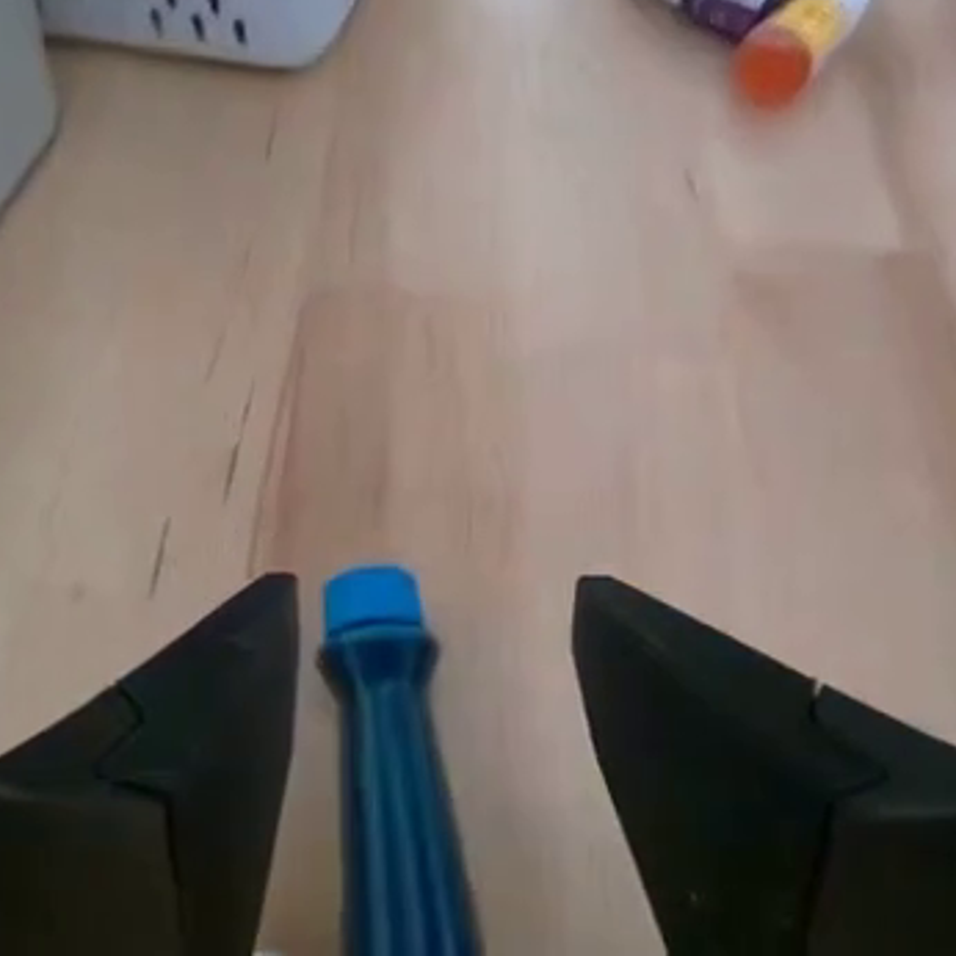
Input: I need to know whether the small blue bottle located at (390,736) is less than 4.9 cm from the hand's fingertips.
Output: yep
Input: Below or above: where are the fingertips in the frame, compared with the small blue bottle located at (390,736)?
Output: above
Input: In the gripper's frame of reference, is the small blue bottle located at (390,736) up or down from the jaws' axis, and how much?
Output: 2.5 cm down
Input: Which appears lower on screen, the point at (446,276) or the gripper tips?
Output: the gripper tips
